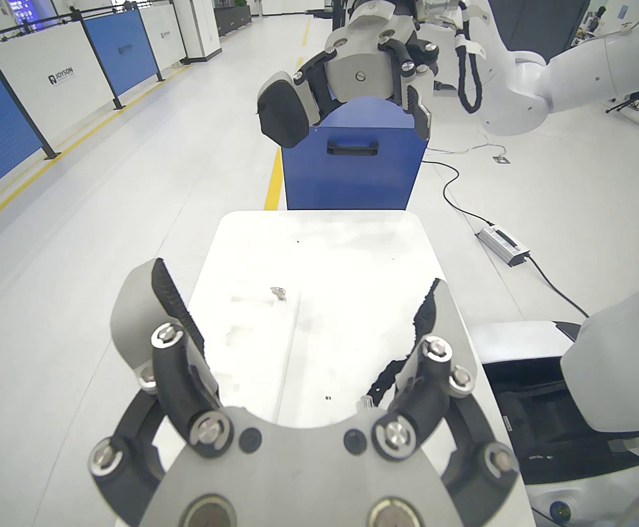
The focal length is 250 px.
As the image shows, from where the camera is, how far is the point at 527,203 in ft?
6.11

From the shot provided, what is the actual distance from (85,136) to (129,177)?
1.54 m

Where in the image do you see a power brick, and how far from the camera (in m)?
[504,243], 1.463 m

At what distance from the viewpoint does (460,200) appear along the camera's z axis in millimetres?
1870

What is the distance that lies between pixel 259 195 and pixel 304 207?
113.7cm

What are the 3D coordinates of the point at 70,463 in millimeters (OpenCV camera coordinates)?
(-970, 781, 782)

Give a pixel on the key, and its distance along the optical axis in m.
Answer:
(279, 293), 0.519 m

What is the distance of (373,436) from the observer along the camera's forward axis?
56 millimetres

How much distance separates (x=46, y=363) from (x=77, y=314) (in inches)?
10.61

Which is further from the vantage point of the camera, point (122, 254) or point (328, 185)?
point (122, 254)

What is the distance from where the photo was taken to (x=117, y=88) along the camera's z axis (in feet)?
10.43

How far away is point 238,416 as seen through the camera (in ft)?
0.20

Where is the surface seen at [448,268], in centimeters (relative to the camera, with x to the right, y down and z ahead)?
(73.5, 2.8, 143.4)

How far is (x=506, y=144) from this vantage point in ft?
8.26

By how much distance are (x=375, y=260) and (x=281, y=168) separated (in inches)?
68.78

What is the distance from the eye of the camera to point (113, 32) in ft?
9.69

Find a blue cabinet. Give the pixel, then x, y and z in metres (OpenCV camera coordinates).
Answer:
[349, 166], at (0.089, -0.284, 0.728)

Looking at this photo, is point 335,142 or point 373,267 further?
point 335,142

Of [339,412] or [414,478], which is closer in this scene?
[414,478]

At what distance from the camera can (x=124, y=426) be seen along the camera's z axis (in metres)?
0.06
